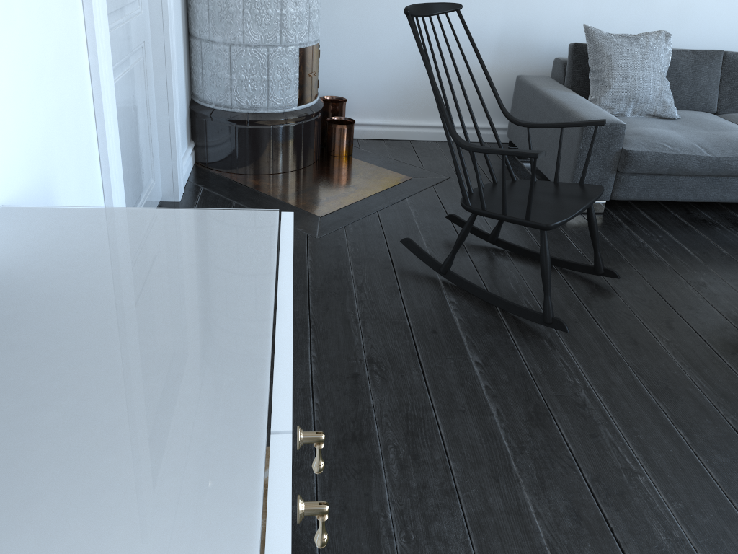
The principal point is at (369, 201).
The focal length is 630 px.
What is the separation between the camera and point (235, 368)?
9.44m

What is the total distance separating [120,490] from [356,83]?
7.02 meters

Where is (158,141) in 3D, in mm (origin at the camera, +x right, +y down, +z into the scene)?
(-964, -275, 2904)

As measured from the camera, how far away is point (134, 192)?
8.13 ft

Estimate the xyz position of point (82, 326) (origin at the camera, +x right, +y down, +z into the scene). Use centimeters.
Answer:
(-417, 182, 923)

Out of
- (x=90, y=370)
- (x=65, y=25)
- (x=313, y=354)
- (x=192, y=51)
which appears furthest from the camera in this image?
(x=90, y=370)

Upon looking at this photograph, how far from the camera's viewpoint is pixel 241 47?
3164 millimetres

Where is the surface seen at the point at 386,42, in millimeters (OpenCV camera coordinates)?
(109, -973, 3902)

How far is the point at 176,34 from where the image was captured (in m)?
3.02

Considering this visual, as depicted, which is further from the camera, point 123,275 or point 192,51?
point 123,275

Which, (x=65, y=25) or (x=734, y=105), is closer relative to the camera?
(x=65, y=25)

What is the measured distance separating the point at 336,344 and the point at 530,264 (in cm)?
101

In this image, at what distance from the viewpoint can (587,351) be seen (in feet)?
7.00

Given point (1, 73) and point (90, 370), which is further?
point (90, 370)

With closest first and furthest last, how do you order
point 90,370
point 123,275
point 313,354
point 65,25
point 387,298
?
point 65,25 → point 313,354 → point 387,298 → point 90,370 → point 123,275

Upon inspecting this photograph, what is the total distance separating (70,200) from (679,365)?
1928mm

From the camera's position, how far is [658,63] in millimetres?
3484

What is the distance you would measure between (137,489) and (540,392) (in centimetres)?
803

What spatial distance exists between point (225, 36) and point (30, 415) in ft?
24.6

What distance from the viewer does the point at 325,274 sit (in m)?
2.49

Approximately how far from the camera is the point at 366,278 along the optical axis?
2482 mm

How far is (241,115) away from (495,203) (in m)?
1.53

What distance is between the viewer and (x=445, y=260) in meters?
2.49
